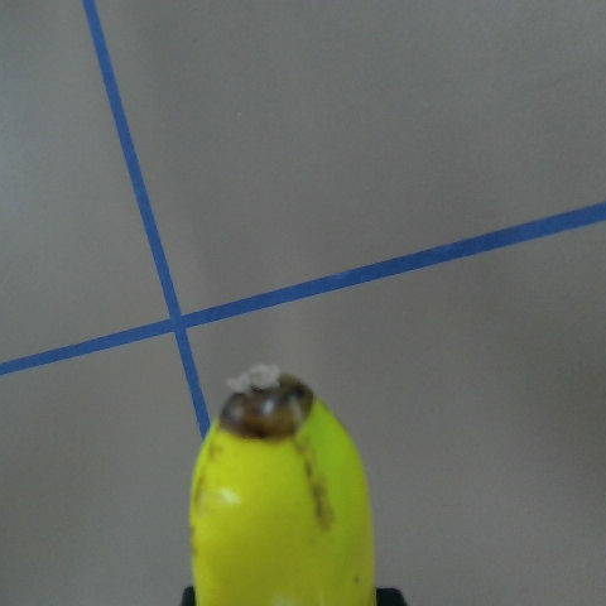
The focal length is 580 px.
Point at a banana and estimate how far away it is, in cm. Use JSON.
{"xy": [282, 524], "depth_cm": 10.4}
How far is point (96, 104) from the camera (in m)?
0.44
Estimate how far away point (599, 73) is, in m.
0.31
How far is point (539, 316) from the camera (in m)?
0.33
